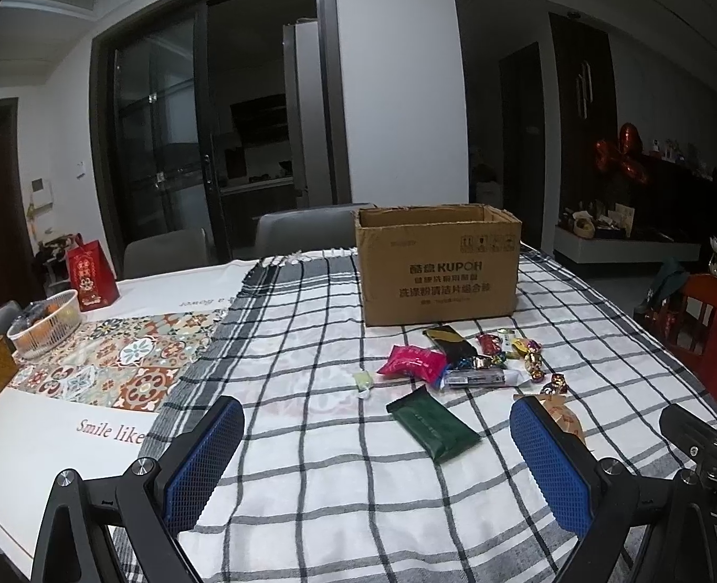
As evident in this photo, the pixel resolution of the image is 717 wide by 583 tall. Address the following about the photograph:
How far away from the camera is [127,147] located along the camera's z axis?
147.9 cm

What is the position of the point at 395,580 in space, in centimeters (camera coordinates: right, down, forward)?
(2.2, 20.1, 15.7)

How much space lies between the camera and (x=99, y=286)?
0.691 m

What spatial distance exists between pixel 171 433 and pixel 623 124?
11.311 feet

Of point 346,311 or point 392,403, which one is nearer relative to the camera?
point 392,403

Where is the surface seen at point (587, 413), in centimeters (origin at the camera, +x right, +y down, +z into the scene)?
(24.6, 13.0, 26.7)

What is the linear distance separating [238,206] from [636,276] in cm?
421.2

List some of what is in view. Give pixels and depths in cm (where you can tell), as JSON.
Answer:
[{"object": "long silver bar", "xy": [481, 379], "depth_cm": 33.1}, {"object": "pink packet", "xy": [412, 362], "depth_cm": 35.2}, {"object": "gold packet", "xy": [565, 417]}, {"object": "dark green packet", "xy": [433, 430], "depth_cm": 27.9}, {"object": "open cardboard box", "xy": [439, 265], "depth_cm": 43.3}, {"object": "red gift bag", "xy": [91, 276]}]

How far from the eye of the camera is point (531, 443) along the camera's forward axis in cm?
8.4

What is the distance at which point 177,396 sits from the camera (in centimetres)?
35.9

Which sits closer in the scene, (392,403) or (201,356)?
(392,403)

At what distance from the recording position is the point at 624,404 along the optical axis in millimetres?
260

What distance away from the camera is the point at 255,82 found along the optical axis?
119.60 inches

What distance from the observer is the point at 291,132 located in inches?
65.08

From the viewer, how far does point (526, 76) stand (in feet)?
7.562

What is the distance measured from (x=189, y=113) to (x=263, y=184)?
1.948 meters

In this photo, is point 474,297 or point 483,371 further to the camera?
point 474,297

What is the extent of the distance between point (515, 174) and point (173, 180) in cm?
319.5
